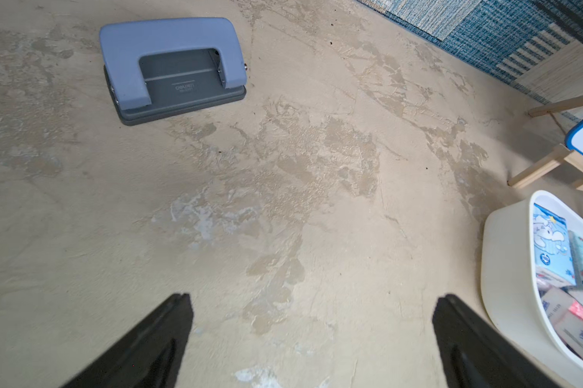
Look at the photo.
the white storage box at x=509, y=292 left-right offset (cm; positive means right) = +19
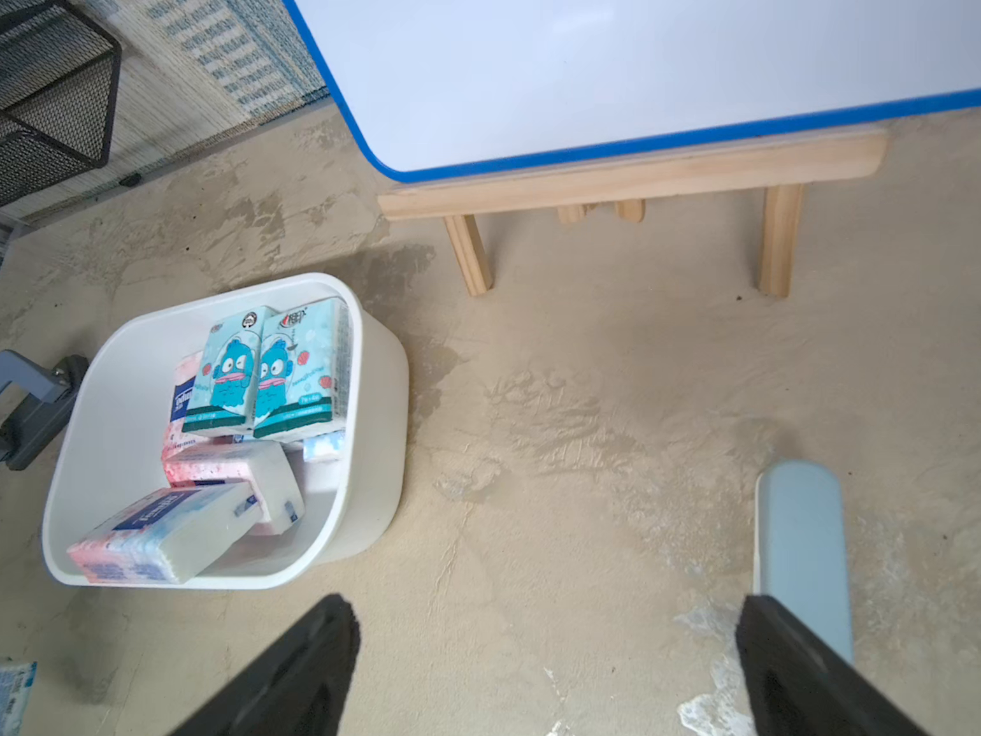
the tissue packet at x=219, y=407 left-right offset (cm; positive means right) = -21
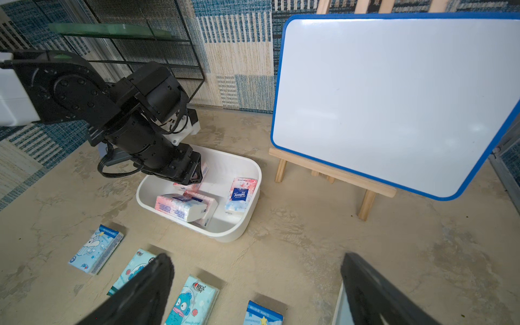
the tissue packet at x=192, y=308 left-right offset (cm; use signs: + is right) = -10
